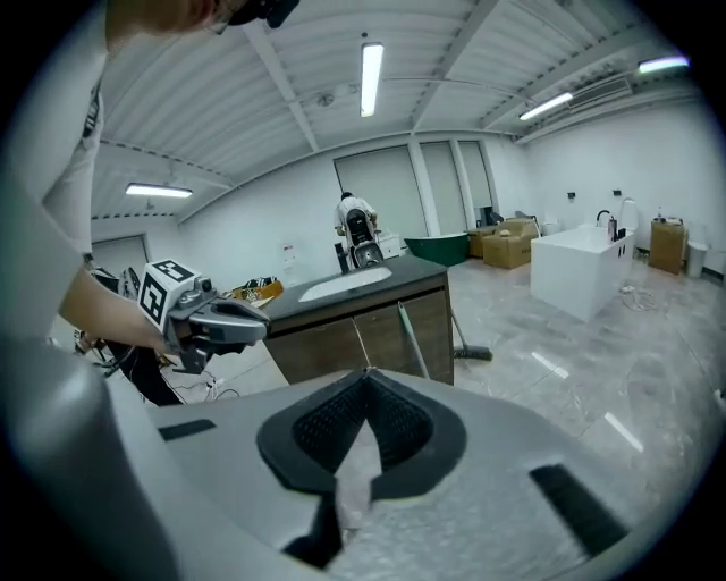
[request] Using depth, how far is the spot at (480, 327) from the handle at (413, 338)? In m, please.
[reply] 1.077 m
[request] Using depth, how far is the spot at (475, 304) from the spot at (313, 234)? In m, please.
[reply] 3.008 m
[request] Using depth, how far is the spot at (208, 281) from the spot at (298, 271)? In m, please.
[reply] 3.248 m
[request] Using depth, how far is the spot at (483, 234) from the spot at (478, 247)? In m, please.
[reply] 0.278 m
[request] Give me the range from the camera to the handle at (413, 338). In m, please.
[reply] 0.605 m
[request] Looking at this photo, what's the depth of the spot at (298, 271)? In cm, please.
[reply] 327.0 cm
